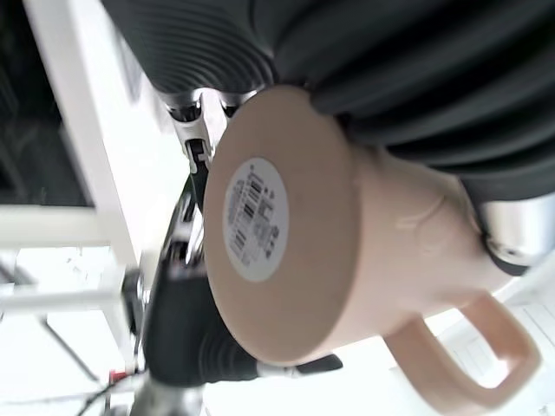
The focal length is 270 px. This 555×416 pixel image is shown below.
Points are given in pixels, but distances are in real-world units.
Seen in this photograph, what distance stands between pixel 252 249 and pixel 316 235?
0.03 metres

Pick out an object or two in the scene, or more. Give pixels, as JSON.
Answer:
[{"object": "barcode sticker", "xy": [256, 217]}]

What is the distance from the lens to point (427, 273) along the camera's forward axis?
0.08m

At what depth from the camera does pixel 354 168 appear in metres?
0.06

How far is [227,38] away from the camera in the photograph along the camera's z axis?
7.7 centimetres

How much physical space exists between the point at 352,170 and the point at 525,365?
9.0cm

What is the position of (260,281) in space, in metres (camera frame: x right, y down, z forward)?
(-0.007, 0.020, 0.089)

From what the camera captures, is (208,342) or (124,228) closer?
(208,342)

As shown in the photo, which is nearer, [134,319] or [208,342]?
[208,342]

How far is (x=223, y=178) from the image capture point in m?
0.10

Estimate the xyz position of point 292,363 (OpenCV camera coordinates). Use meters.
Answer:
(0.003, 0.042, 0.080)

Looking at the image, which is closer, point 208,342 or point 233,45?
point 233,45

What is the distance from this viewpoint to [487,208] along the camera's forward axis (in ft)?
0.24

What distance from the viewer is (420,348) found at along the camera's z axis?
0.08 m

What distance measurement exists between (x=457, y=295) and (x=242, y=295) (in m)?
0.07

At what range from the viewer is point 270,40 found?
0.06 meters

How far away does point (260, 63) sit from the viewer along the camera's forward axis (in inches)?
3.40

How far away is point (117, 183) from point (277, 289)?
0.45m
